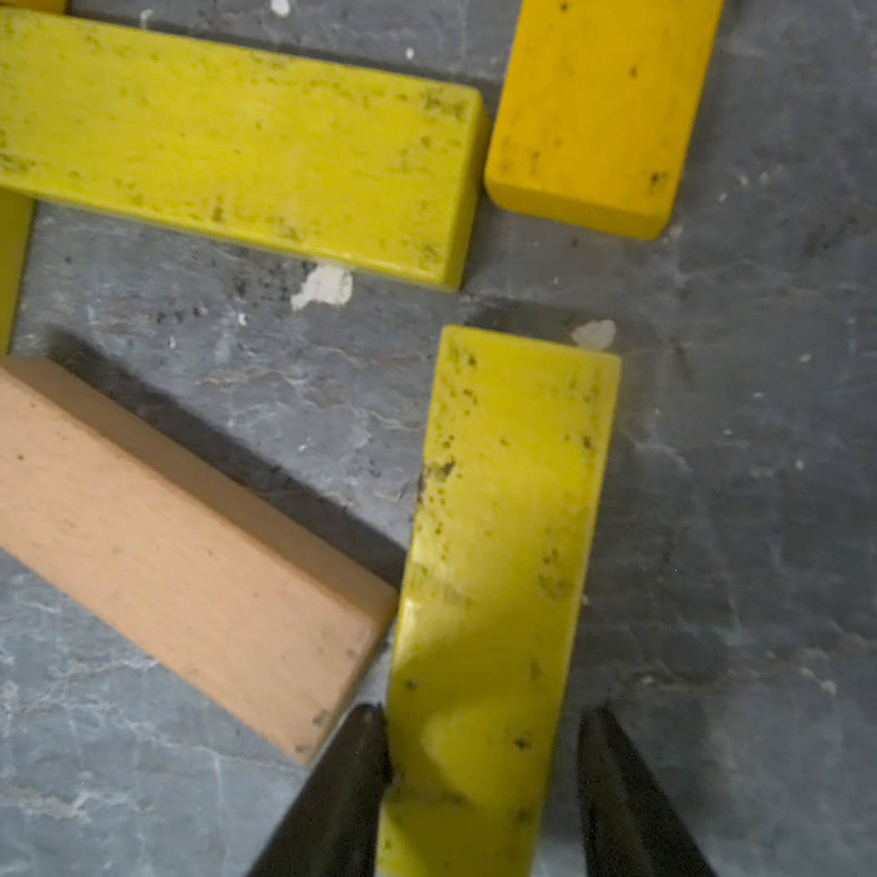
Lining the jaws up with the tan block at (161, 546) requires a translation of 5.9 cm to the left and 2.4 cm up.
The left/right gap between the gripper fingers and the yellow block at (522, 397) measures 0.4 cm to the right.
The distance between the lens and the yellow block at (522, 397) is 8.5 cm.
